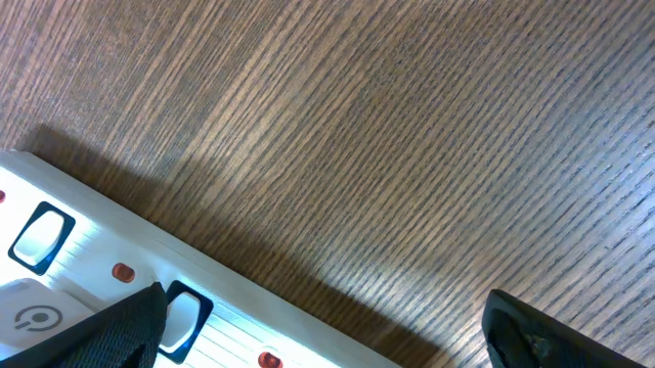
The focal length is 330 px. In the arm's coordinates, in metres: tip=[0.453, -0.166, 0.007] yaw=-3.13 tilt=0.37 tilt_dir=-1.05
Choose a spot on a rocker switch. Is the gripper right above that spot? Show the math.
Rocker switch: at (185, 317)
Where the gripper would land: (334, 278)
Gap right in the image ~ -0.043 m
Gap up in the image ~ -0.009 m
Image right, in the arm's axes = (cos(yaw), sin(yaw)) = (cos(-3.13), sin(-3.13)) = (-1.000, -0.012)
Image up, in the arm's axes = (-sin(yaw), cos(yaw)) = (0.012, -1.000)
Move = gap right * image right + gap up * image up = -0.043 * (-1.000, -0.012) + (-0.009) * (0.012, -1.000) = (0.043, 0.010) m
Target = tip + move = (0.453, -0.166) + (0.043, 0.010) = (0.496, -0.156) m
Distance to move = sqrt(0.043**2 + 0.010**2) = 0.044 m
Lined up (within 0.02 m)? 0.044 >= 0.02, so no
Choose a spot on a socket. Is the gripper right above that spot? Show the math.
Socket: at (114, 291)
Where the gripper would land: (334, 278)
Gap right in the image ~ -0.068 m
Gap up in the image ~ -0.002 m
Image right, in the arm's axes = (cos(yaw), sin(yaw)) = (cos(-3.13), sin(-3.13)) = (-1.000, -0.012)
Image up, in the arm's axes = (-sin(yaw), cos(yaw)) = (0.012, -1.000)
Move = gap right * image right + gap up * image up = -0.068 * (-1.000, -0.012) + (-0.002) * (0.012, -1.000) = (0.068, 0.003) m
Target = tip + move = (0.453, -0.166) + (0.068, 0.003) = (0.521, -0.163) m
Distance to move = sqrt(0.068**2 + 0.003**2) = 0.068 m
Lined up (within 0.02 m)? 0.068 >= 0.02, so no
